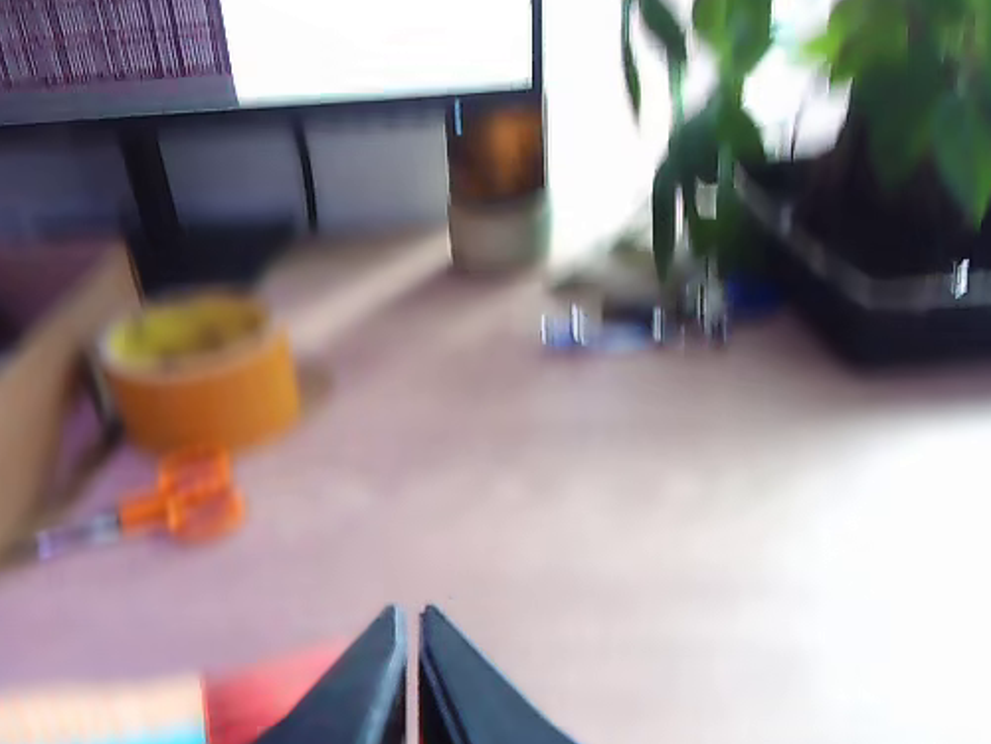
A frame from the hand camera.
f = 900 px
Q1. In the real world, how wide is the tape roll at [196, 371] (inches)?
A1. about 3.3in

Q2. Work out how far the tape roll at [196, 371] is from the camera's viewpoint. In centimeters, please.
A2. about 39.3cm

